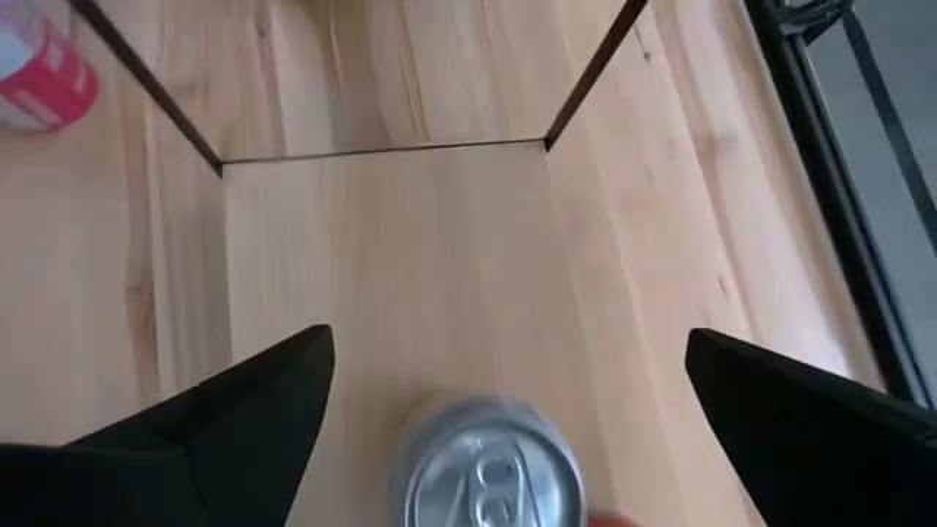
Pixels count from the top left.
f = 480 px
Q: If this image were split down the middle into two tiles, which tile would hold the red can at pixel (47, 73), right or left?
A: left
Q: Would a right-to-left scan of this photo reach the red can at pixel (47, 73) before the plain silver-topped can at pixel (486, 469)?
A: no
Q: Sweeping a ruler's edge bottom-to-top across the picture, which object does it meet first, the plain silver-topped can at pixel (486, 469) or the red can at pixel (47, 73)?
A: the plain silver-topped can
